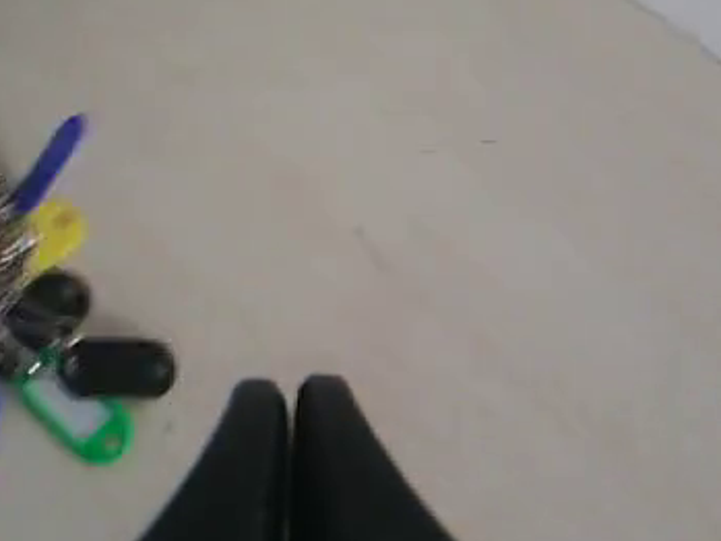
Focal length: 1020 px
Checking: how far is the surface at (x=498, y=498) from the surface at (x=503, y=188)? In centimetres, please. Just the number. 14.5
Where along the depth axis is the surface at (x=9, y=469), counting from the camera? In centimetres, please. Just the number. 35.0
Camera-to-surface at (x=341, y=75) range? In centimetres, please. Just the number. 48.2
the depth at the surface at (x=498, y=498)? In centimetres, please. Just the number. 41.2
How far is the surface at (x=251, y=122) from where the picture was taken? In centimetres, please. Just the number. 45.1
